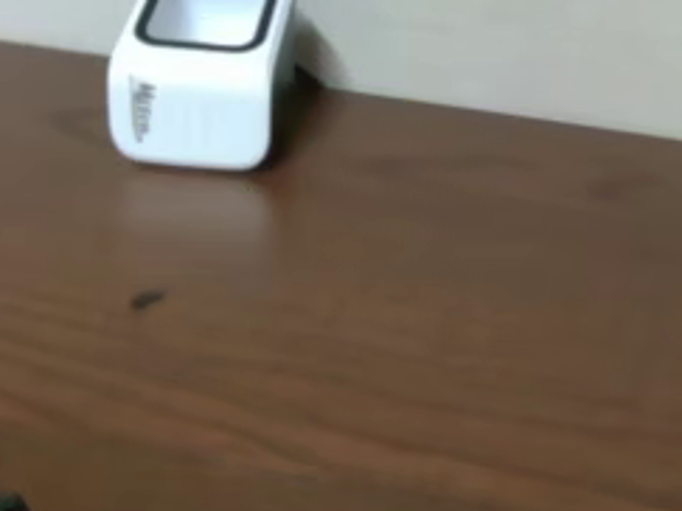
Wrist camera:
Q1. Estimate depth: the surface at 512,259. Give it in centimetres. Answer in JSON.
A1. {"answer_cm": 45}

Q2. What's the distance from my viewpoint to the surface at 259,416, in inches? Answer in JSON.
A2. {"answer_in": 14}

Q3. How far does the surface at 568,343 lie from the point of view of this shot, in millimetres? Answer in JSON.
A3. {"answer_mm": 394}

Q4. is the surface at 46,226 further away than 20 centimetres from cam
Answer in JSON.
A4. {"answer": true}

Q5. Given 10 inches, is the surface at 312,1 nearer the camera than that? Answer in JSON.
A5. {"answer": false}

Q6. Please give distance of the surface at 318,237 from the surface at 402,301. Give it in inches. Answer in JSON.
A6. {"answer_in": 3}

